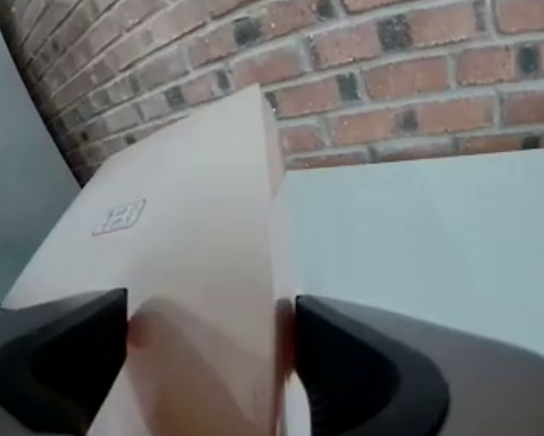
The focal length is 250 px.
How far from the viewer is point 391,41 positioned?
0.264 meters

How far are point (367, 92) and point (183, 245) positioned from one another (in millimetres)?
321

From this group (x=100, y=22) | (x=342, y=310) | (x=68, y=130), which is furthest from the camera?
(x=68, y=130)

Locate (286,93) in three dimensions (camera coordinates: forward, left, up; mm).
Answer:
(346, -27, 177)

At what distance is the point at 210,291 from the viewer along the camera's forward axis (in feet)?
0.311

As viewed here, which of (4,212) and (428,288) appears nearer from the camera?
(428,288)

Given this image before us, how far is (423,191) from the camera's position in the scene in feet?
1.004

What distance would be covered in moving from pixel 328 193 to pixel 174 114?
0.304m

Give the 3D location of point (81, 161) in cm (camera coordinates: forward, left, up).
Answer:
(61.7, 56.9, 15.8)

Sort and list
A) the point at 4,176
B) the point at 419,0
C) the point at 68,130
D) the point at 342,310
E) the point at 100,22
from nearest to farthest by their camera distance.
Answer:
the point at 342,310 < the point at 419,0 < the point at 100,22 < the point at 4,176 < the point at 68,130

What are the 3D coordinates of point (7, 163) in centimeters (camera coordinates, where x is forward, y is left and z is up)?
(38.7, 61.3, 10.6)

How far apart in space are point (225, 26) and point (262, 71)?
8.7cm

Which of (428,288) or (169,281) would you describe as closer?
(169,281)

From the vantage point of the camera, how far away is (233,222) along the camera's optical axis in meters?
0.106

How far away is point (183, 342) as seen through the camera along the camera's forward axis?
0.087 metres

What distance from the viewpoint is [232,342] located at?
0.269ft

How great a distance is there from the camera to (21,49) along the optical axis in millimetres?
390

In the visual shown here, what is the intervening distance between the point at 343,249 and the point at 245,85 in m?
0.267

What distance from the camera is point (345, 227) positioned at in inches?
12.48

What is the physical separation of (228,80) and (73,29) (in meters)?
0.383

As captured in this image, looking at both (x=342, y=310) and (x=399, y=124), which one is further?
(x=399, y=124)

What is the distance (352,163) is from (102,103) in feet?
1.746

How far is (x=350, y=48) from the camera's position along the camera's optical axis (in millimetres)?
282
